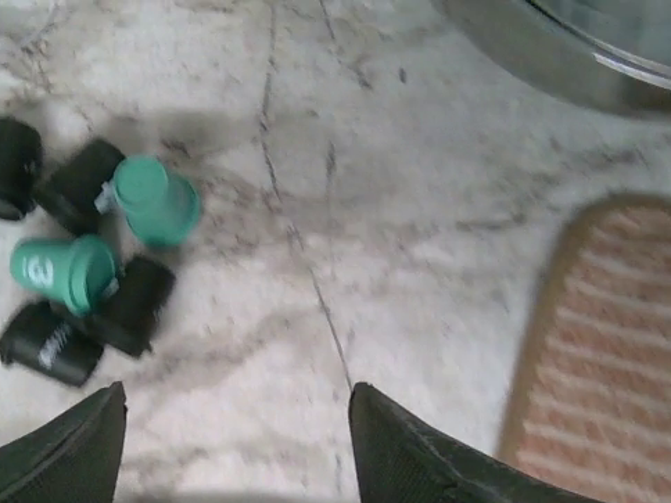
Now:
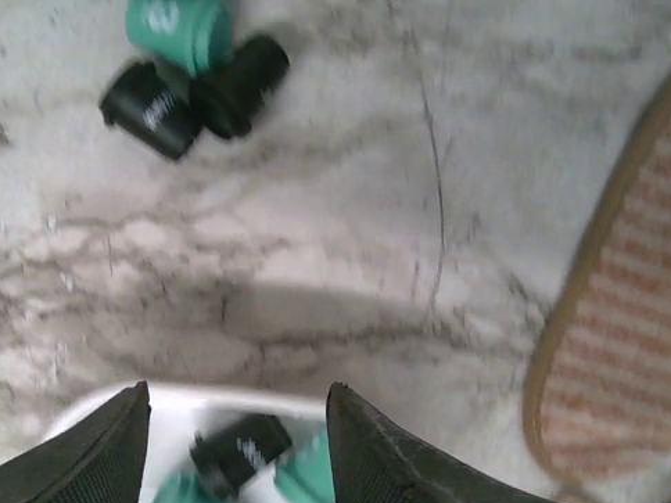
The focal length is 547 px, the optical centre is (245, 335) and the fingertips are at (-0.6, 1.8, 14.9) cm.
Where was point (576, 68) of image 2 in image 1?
[463, 241]
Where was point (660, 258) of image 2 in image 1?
[584, 429]
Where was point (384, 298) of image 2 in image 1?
[310, 496]
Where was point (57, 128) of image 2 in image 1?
out of view
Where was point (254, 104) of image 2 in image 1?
[149, 323]
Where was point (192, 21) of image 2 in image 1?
[66, 272]
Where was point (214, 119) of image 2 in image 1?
[112, 340]
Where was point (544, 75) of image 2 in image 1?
[433, 252]
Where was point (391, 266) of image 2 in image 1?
[312, 463]
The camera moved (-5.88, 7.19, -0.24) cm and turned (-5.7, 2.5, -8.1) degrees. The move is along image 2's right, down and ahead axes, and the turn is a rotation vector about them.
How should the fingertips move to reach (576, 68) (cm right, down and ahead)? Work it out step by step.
Same point in image 1: (463, 241)
Lens distortion: small
Without the rotation = (463, 241) rotated by (5.7, -2.5, 8.1) degrees = (455, 217)
Disparity in y = 217 - 68 = 149 px
Pixels from centre = 217 - 335 = -118 px
Depth = (focal length * move down - pixels from centre * move ahead) / disparity = (547 * 7.19 - (-118) * (-0.24)) / 149 = (3932.93 - 28.32) / 149 = 3904.61 / 149 = 26.2 cm
Right of the camera: about 16.1 cm
Down from the camera: about -13.0 cm
From the fingertips = (right, down, depth) - fingertips = (16.1, -13.0, 26.2) - (-0.6, 1.8, 14.9) = (16.7, -14.8, 11.3) cm
If I closed now, would that point be between the fingertips? no
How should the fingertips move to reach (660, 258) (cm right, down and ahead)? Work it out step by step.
Same point in image 1: (584, 429)
Lens distortion: small
Without the rotation = (584, 429) rotated by (5.7, -2.5, 8.1) degrees = (535, 415)
Disparity in y = 415 - 258 = 157 px
Pixels from centre = 415 - 335 = 80 px
Depth = (focal length * move down - pixels from centre * move ahead) / disparity = (547 * 7.19 - 80 * (-0.24)) / 157 = (3932.93 - (-19.2)) / 157 = 3952.13 / 157 = 25.2 cm
Right of the camera: about 19.4 cm
Down from the camera: about -3.6 cm
From the fingertips = (right, down, depth) - fingertips = (19.4, -3.6, 25.2) - (-0.6, 1.8, 14.9) = (20.0, -5.4, 10.3) cm
If I closed now, would that point be between the fingertips? no
